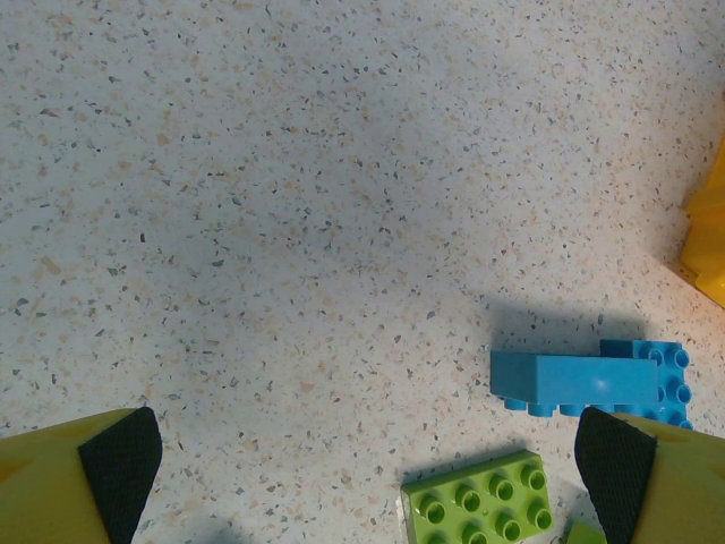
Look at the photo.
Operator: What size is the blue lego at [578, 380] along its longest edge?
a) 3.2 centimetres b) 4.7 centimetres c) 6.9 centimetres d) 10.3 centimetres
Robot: c
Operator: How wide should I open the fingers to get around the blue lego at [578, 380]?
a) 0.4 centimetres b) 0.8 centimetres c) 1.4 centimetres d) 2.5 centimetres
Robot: d
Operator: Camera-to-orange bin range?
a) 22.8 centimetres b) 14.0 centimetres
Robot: a
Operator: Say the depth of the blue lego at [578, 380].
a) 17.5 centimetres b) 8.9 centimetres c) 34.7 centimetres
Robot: a
